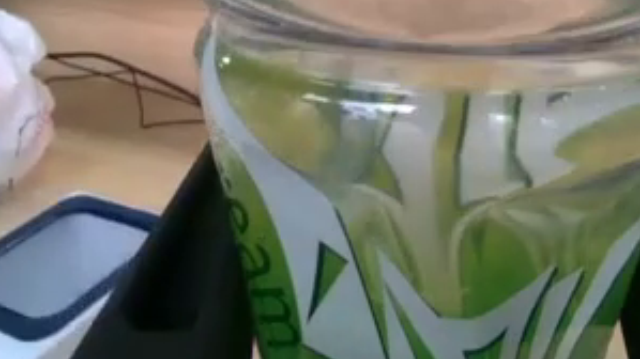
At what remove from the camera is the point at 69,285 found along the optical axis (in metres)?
0.325

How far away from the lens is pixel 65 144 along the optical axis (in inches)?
25.90

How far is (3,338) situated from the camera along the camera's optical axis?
0.973 ft

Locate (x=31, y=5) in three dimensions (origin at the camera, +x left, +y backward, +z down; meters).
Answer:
(0.339, -0.845, -0.208)

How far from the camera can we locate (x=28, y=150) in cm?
54.9

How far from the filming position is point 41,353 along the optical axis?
0.285 meters

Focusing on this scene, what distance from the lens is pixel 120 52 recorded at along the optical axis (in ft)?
2.639

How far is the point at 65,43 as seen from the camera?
2.777 feet

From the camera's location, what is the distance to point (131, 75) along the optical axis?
78.7cm

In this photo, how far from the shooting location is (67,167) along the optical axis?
60.8 centimetres

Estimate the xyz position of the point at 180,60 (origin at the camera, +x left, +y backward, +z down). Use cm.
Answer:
(14.7, -75.9, -12.9)

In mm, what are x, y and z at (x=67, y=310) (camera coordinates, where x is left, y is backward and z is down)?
(105, -306, 55)
